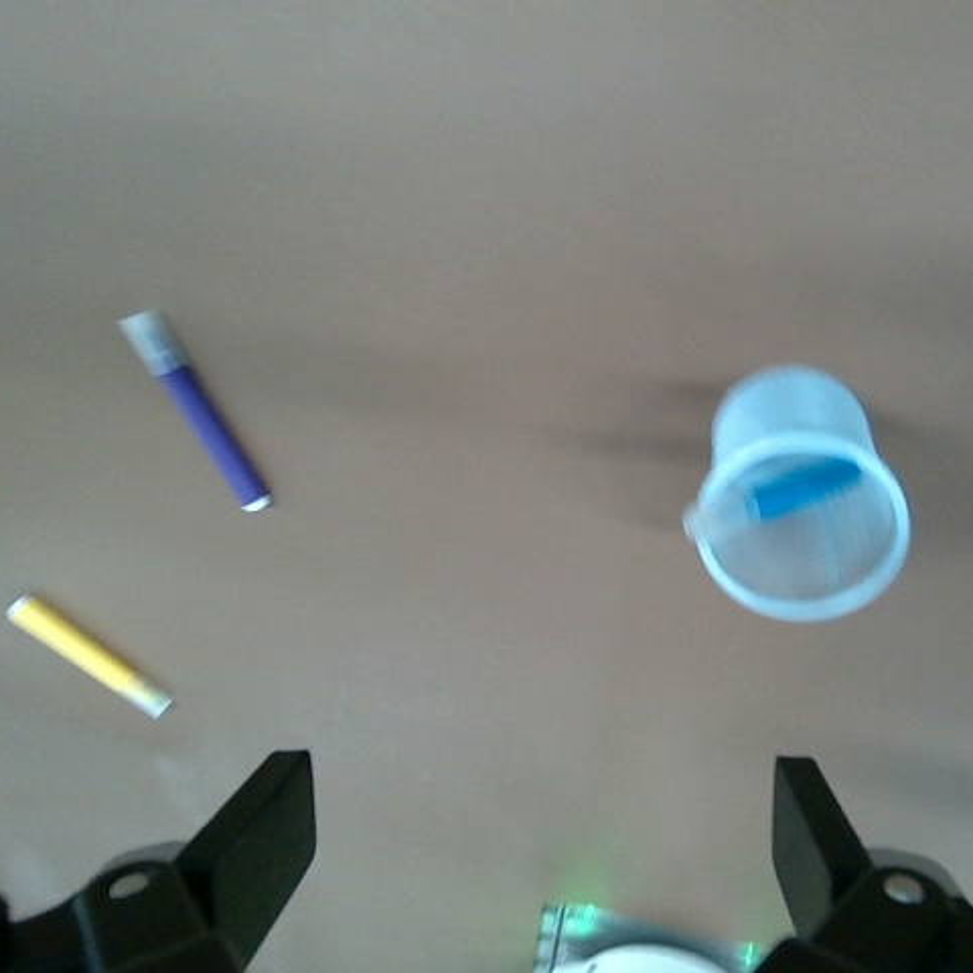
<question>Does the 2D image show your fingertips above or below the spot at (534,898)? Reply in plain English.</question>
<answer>The fingertips appear above the spot at (534,898) in the 2D image.</answer>
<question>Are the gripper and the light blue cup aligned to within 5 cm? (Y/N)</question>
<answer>N.</answer>
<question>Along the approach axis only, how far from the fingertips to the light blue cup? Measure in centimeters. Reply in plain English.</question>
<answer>Ignoring sideways offset, the light blue cup is ahead of the fingertips along the tool axis by 19.6 cm.</answer>
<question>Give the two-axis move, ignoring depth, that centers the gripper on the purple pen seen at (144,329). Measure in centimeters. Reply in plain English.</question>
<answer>Depth aside, aligning with the purple pen needs a move of 25.1 cm left and 11.8 cm up.</answer>
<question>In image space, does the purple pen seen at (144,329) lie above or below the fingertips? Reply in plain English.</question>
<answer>The purple pen seen at (144,329) appears above the fingertips in the photo.</answer>
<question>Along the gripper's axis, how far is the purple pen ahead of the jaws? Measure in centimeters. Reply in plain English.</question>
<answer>Projected onto the approach axis, the distance from the fingertips to the purple pen comes to 30.4 cm.</answer>
